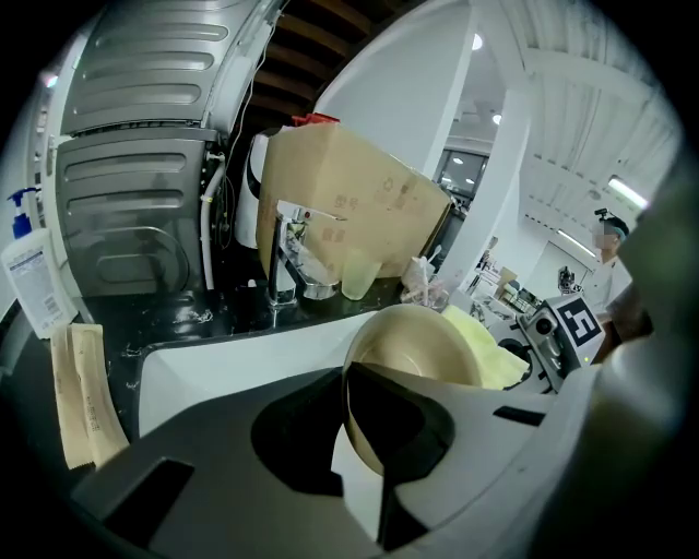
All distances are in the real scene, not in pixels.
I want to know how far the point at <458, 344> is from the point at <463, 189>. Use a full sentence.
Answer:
Taking depth into account, the point at <458, 344> and the point at <463, 189> are 527.0cm apart.
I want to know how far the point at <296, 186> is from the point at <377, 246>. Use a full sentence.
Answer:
Taking depth into account, the point at <296, 186> and the point at <377, 246> are 26.3cm apart.
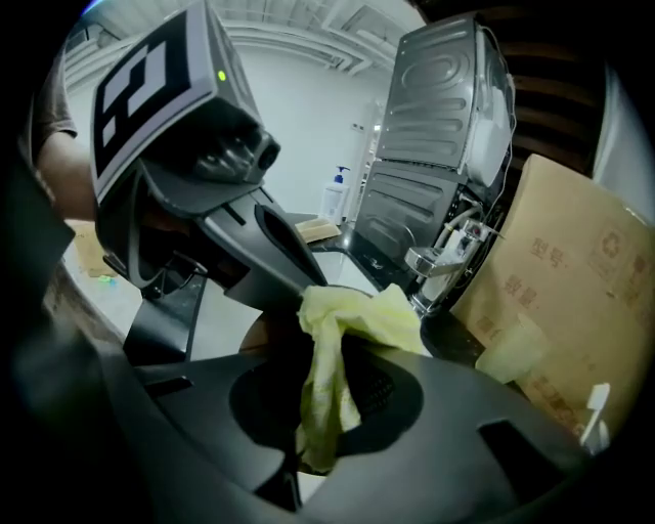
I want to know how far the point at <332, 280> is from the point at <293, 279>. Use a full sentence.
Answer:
Taking depth into account, the point at <332, 280> and the point at <293, 279> are 23.4cm apart.
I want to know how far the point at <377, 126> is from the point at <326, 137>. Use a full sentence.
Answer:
Taking depth into account, the point at <377, 126> and the point at <326, 137> are 85.1cm apart.
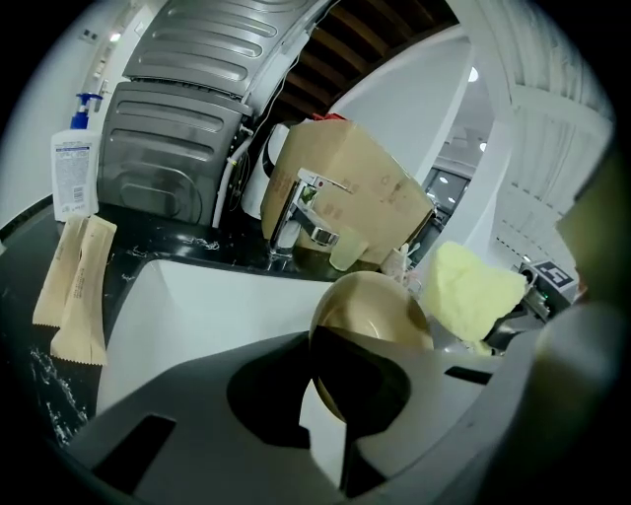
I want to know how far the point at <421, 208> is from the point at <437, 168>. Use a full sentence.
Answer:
Taking depth into account, the point at <421, 208> and the point at <437, 168> are 563.1cm apart.
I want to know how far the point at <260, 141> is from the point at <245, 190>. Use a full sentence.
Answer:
Taking depth into account, the point at <260, 141> and the point at <245, 190> are 55.6cm apart.
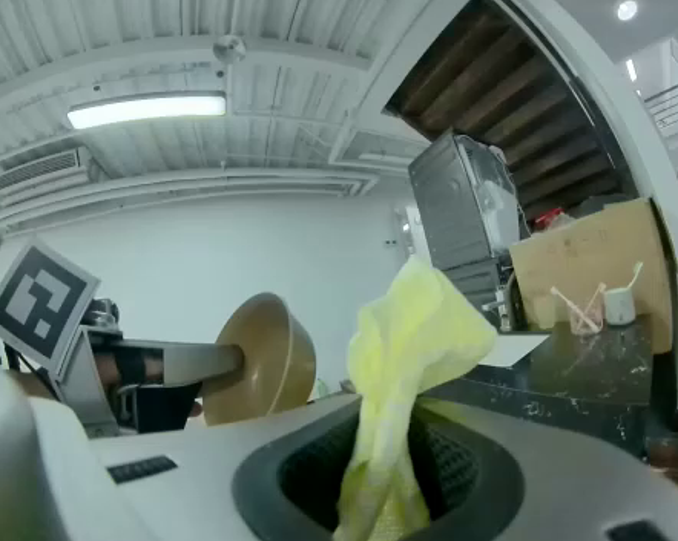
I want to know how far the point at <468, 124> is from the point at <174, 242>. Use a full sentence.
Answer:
Taking depth into account, the point at <468, 124> and the point at <174, 242> are 311.2cm apart.
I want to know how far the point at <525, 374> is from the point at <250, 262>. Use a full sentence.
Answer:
Taking depth into account, the point at <525, 374> and the point at <250, 262> are 257.1cm apart.
